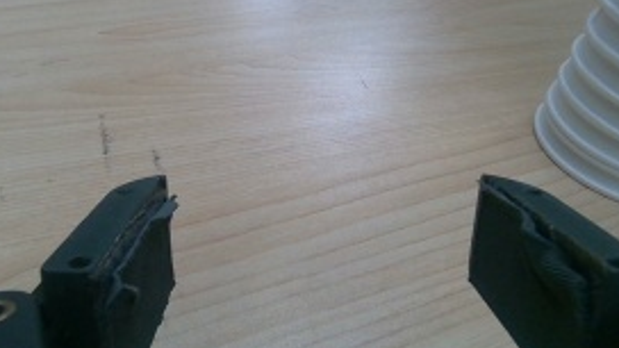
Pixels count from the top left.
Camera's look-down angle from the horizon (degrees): 43
